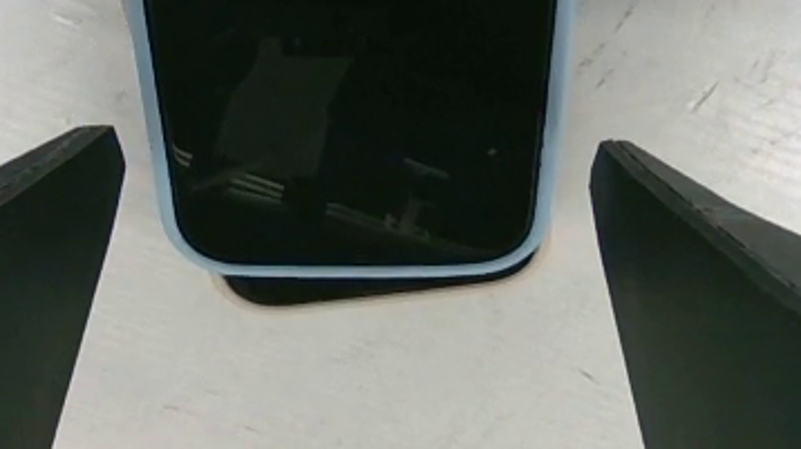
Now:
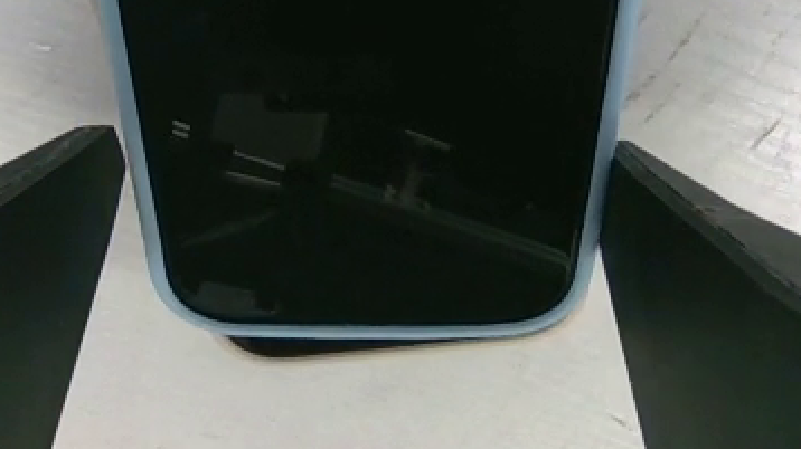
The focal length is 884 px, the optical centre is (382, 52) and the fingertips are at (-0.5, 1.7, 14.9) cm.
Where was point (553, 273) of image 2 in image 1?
[515, 213]
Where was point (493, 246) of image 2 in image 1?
[461, 187]
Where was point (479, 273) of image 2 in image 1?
[449, 212]
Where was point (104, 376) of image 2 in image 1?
[114, 332]
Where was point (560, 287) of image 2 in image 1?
[521, 225]
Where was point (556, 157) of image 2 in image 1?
[513, 106]
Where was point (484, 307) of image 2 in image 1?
[456, 247]
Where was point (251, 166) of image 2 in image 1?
[251, 120]
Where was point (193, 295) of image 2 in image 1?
[198, 236]
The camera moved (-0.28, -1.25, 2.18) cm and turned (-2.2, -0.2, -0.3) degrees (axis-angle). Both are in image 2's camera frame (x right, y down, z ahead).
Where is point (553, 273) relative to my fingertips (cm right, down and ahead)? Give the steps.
In image 1: (515, 213)
Lens distortion: small
Corrected for the turn = (515, 213) rotated by (2.2, 0.2, 0.3) degrees = (517, 179)
Parallax in y = 179 - 273 = -94 px
Pixels from centre = 179 - 52 = 127 px
Depth = (focal length * move down - pixels from centre * move ahead) / parallax = (884 * (-1.25) - 127 * 2.18) / (-94) = (-1105 - 276.86) / (-94) = -1381.86 / (-94) = 14.7 cm
Right of the camera = (x - centre x) * depth / focal length = (553 - 382) * 14.7 / 884 = 2.8 cm
Down from the camera = (y - centre y) * depth / focal length = (273 - 52) * 14.7 / 884 = 3.7 cm
From the fingertips = (right, down, depth) - fingertips = (2.8, 3.7, 14.7) - (-0.5, 1.7, 14.9) = (3.3, 2.0, -0.2) cm
If I closed now, would that point be between the fingertips? maybe
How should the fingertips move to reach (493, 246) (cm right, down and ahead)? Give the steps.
In image 1: (461, 187)
Lens distortion: small
Corrected for the turn = (461, 187) rotated by (2.2, 0.2, 0.3) degrees = (463, 153)
Parallax in y = 153 - 246 = -93 px
Pixels from centre = 153 - 52 = 101 px
Depth = (focal length * move down - pixels from centre * move ahead) / parallax = (884 * (-1.25) - 101 * 2.18) / (-93) = (-1105 - 220.18) / (-93) = -1325.18 / (-93) = 14.2 cm
Right of the camera = (x - centre x) * depth / focal length = (493 - 382) * 14.2 / 884 = 1.8 cm
Down from the camera = (y - centre y) * depth / focal length = (246 - 52) * 14.2 / 884 = 3.1 cm
From the fingertips = (right, down, depth) - fingertips = (1.8, 3.1, 14.2) - (-0.5, 1.7, 14.9) = (2.3, 1.4, -0.7) cm
If I closed now, would that point be between the fingertips? maybe
